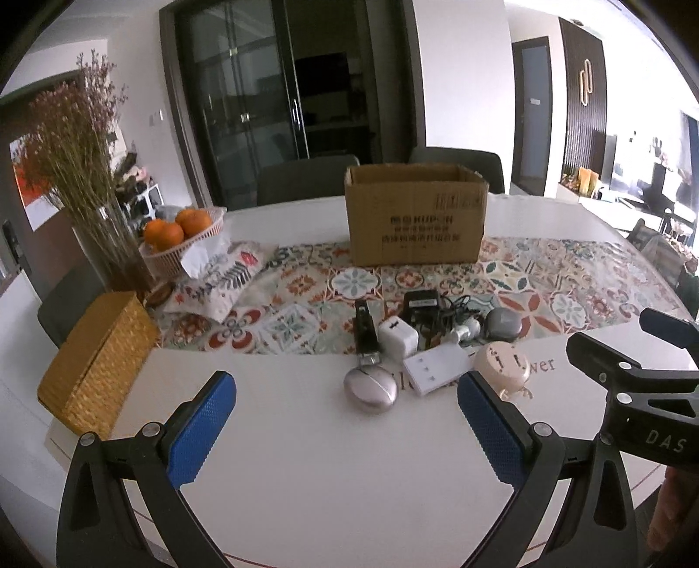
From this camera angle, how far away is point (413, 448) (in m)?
0.237

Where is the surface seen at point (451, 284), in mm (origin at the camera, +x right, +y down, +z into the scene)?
(172, -21, 419)

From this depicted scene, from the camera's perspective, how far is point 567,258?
44.0 cm

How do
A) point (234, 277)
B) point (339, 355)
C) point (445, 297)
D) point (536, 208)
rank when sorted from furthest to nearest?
1. point (536, 208)
2. point (234, 277)
3. point (445, 297)
4. point (339, 355)

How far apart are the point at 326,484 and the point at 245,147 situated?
186.7 centimetres

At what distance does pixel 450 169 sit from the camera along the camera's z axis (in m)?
0.481

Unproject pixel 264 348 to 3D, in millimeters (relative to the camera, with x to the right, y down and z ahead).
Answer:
(-116, 72, 362)

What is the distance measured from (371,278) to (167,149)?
1.869 metres

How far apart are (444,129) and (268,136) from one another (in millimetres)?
1093

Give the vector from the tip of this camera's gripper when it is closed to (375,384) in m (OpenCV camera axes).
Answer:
(0.030, 0.056, 0.140)

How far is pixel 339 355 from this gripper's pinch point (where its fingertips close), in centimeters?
21.4

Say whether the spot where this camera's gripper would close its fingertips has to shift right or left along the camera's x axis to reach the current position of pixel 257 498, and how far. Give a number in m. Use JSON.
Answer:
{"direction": "left", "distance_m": 0.090}

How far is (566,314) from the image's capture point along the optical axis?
0.330 metres

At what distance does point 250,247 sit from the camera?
0.481 m

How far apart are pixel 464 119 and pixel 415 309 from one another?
4.911ft

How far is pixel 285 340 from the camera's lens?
370mm

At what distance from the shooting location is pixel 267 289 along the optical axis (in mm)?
467

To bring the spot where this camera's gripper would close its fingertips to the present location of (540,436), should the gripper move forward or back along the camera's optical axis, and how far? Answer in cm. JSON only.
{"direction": "back", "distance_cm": 7.3}

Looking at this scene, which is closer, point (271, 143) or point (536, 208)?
point (536, 208)

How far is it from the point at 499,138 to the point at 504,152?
0.106 meters

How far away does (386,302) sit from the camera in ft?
1.333

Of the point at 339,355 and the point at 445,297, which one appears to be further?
the point at 445,297

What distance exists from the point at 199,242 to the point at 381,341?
0.328 m

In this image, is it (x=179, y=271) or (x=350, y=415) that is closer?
(x=350, y=415)

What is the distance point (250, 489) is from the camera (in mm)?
214

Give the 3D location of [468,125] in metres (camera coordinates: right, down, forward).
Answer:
(0.723, -1.020, 1.233)

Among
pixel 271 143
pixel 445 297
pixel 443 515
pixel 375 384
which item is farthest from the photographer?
pixel 271 143
